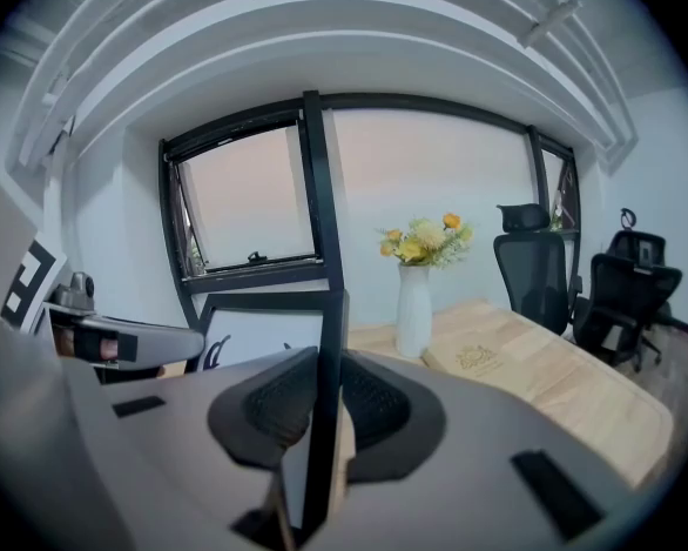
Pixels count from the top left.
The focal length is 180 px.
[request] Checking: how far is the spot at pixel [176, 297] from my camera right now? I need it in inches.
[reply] 30.4 inches
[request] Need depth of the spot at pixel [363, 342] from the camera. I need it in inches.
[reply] 20.0 inches
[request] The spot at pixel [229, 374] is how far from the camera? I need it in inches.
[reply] 2.6 inches
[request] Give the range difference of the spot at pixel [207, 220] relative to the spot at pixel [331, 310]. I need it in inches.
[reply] 29.5 inches
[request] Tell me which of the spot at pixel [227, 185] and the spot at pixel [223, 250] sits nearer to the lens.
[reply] the spot at pixel [227, 185]
